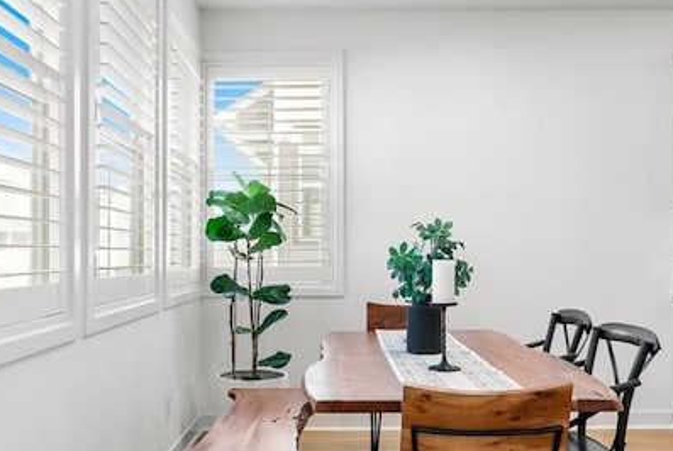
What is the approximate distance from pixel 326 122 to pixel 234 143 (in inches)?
24.4

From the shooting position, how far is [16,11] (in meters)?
2.04

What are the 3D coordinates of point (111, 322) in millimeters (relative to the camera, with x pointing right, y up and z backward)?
(-860, -373, -2723)

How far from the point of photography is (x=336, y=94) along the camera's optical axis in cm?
477

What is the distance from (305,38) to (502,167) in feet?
5.08

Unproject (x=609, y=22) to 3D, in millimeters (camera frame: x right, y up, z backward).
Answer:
(1796, 1329, -4829)

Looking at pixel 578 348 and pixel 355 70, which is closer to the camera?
pixel 578 348

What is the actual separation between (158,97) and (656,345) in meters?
2.51

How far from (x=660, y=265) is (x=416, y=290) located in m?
2.79

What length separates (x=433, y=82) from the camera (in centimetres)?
481

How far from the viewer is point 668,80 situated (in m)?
4.81

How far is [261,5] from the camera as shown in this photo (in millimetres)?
4741

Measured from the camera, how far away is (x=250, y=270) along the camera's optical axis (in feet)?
14.6

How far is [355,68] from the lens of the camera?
4808 millimetres

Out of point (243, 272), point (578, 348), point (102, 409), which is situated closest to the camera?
point (102, 409)

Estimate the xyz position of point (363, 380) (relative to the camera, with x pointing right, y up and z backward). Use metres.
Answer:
(0.09, -0.49, -2.27)

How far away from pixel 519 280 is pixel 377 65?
1.70m

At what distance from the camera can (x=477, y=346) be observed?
3107 millimetres

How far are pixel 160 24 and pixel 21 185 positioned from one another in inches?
71.6

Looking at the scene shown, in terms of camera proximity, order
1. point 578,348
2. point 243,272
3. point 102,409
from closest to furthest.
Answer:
point 102,409, point 578,348, point 243,272

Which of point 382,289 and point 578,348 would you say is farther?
point 382,289

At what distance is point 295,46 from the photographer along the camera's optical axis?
189 inches
